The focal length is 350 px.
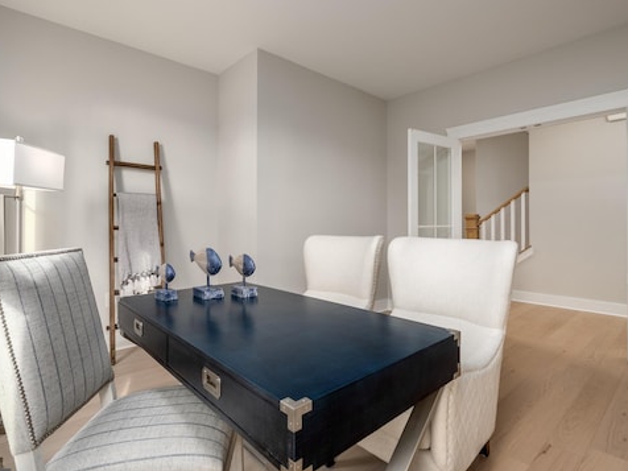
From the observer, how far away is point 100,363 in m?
1.33

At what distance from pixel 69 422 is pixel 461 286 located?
2.20 m

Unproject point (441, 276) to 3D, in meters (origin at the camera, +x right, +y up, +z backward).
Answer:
(0.59, -0.18, -1.58)

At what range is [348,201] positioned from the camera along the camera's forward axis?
3837mm

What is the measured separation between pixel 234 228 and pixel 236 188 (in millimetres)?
385

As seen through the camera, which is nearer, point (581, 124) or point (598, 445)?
point (598, 445)

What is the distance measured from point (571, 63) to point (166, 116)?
3604mm

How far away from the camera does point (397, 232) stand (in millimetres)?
4194

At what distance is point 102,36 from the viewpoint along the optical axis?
2.94 metres

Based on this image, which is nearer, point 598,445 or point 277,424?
point 277,424

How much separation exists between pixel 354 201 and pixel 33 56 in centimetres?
295

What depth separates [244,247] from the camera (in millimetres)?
3227

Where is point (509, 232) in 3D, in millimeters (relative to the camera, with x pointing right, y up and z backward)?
(2889, 49, -4918)

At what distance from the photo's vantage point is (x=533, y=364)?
2.58 metres

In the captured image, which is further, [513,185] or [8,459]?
[513,185]

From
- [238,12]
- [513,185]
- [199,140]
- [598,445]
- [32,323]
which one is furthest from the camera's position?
[513,185]

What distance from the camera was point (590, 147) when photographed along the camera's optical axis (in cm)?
400

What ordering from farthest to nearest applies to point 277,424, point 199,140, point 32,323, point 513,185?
point 513,185, point 199,140, point 32,323, point 277,424

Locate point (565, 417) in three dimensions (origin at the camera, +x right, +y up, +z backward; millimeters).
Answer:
(1397, -1002, -1885)

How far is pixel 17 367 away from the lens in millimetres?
961

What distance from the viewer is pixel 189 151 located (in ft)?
11.3

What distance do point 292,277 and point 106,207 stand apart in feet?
5.49

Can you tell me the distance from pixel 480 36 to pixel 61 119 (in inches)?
134
